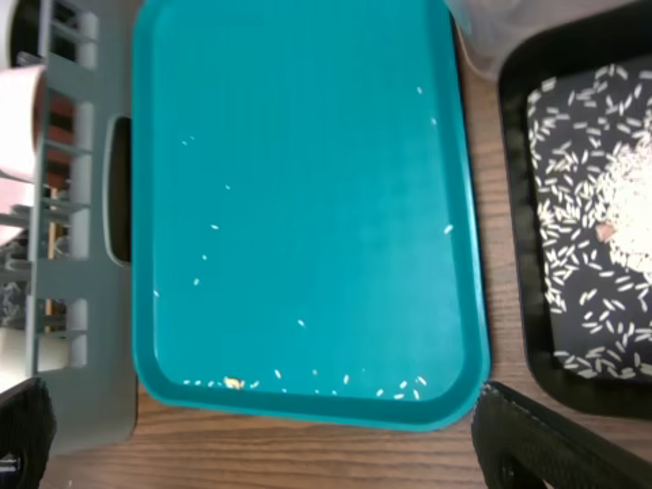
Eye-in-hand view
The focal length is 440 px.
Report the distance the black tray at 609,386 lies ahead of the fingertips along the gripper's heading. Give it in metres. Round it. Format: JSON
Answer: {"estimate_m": 0.10}
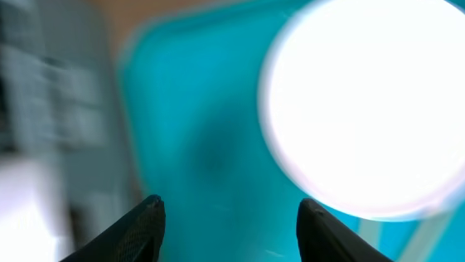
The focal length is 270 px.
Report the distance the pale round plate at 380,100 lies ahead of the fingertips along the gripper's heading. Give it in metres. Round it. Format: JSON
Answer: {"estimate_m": 0.14}
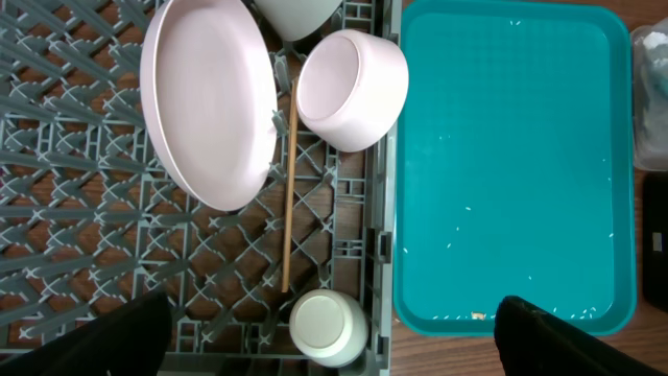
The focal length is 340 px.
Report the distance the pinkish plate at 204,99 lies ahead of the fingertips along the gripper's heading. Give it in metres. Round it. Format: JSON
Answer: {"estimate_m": 0.22}
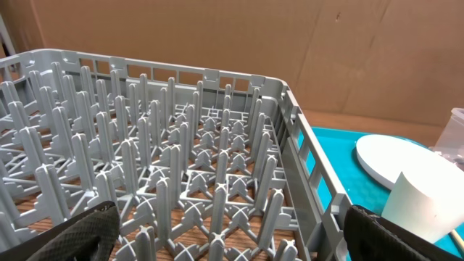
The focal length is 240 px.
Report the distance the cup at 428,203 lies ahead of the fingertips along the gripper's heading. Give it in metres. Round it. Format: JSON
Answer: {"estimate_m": 0.11}
